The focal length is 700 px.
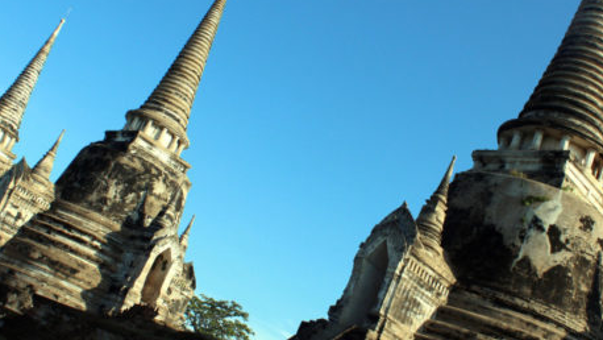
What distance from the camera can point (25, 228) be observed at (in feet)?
83.6

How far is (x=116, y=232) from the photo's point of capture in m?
26.1

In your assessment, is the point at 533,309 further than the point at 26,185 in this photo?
No

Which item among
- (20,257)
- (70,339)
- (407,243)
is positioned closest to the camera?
(407,243)

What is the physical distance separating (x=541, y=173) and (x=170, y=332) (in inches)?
431

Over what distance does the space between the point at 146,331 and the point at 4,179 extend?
37.7 feet

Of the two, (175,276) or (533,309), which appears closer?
(533,309)

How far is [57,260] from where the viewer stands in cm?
2469

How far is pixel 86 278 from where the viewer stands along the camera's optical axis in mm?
24562

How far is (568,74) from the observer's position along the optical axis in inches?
865

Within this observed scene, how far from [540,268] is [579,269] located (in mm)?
1138

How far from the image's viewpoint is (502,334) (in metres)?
16.0

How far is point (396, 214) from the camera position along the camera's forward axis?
16.7m

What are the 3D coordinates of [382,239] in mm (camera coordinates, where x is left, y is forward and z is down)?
(-1943, 16663, 1654)

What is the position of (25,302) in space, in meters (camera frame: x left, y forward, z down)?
(8.53, 21.91, 4.09)

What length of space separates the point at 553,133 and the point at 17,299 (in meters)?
17.2

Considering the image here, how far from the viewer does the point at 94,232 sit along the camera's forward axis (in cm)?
2558

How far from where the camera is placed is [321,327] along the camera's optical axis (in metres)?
16.3

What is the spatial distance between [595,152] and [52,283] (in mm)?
18177

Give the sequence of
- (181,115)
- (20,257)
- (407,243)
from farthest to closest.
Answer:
(181,115) → (20,257) → (407,243)

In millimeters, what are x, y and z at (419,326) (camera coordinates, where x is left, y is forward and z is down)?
(-2768, 16339, 3658)

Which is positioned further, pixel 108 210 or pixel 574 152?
pixel 108 210

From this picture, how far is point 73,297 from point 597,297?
54.4 feet
